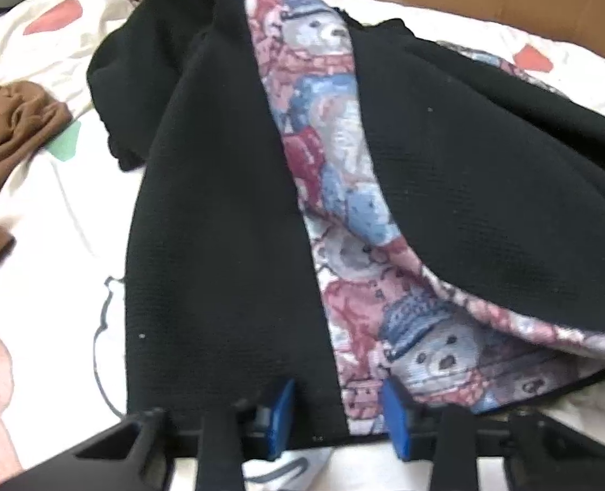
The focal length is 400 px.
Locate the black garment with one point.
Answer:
(503, 170)

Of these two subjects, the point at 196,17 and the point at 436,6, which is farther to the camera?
the point at 436,6

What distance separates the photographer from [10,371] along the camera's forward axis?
16.6 cm

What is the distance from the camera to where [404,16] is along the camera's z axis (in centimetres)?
41.8

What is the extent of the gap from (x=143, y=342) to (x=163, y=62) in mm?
187

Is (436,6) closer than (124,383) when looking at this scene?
No

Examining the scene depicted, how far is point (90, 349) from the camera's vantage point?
0.178m

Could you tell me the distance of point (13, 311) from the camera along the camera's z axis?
0.613 feet

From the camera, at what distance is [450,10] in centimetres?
50.4

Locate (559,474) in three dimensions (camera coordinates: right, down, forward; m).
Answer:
(0.047, 0.042, 0.052)

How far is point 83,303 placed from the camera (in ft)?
0.634

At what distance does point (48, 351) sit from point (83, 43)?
1.048ft

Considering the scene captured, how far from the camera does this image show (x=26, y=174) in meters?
0.235

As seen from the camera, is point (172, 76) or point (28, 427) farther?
point (172, 76)

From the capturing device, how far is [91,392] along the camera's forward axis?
165mm

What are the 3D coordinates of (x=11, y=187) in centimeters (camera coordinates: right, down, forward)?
(-21.2, -4.8, 22.6)

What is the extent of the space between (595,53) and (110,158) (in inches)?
27.64

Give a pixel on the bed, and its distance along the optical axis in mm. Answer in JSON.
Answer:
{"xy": [46, 213], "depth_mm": 222}

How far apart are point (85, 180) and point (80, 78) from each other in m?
0.144
